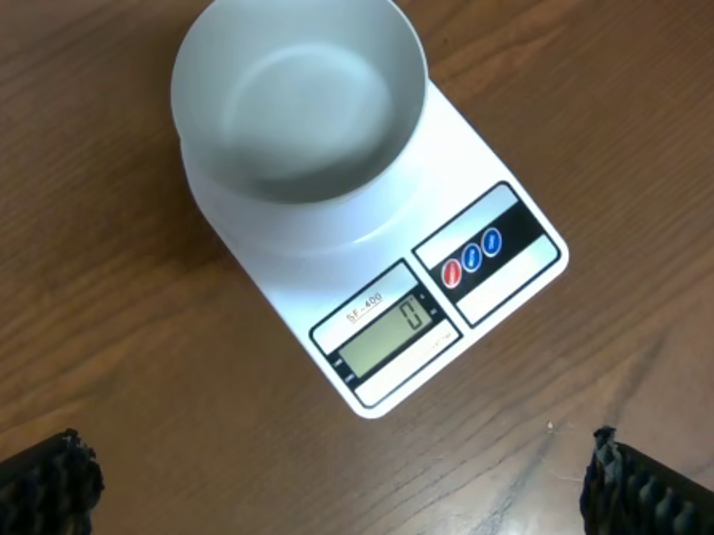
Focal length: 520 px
<question>Would you say the cup is left or right of the gripper?</question>
<answer>Left</answer>
<question>If you want to line up with the white scale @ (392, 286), is it a left or a right move?</question>
<answer>Right</answer>
<question>wrist view, fingers at the cup, up or down?</question>
<answer>Up</answer>
<question>how far is the white scale in front of gripper along the direction its pointing
Measure in centimetres. A rough figure will do. Spell it out.</question>
<answer>Nineteen centimetres</answer>
<question>If we only count the gripper's forward direction, how far is the cup from the fingertips? Measure in centimetres. A rough figure will do. Spell it out.</question>
<answer>Twenty-three centimetres</answer>
